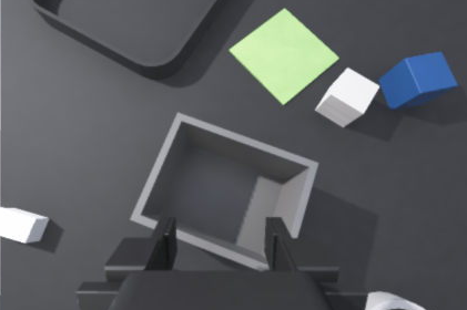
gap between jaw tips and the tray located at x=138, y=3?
0.337 m

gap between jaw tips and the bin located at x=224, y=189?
0.127 m

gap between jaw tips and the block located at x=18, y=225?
0.227 m

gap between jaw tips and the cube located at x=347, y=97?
0.213 m

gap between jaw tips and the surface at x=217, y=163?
0.140 m

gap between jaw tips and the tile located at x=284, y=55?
0.264 m

